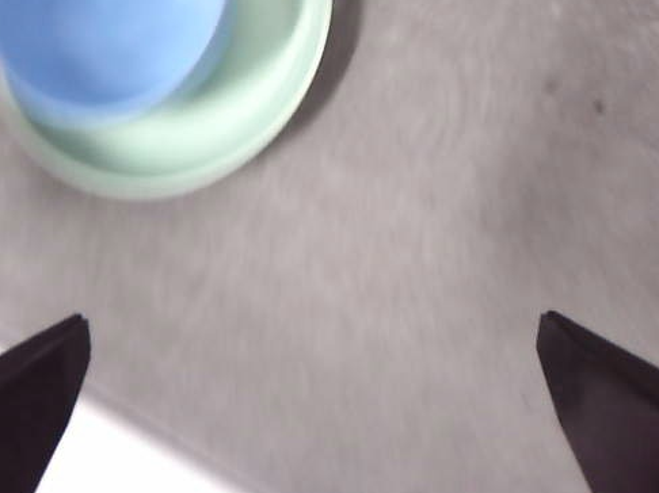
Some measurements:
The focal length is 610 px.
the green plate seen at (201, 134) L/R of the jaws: left
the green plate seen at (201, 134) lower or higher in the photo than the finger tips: higher
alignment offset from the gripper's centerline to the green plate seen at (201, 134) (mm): left: 62 / down: 23
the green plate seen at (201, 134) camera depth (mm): 337
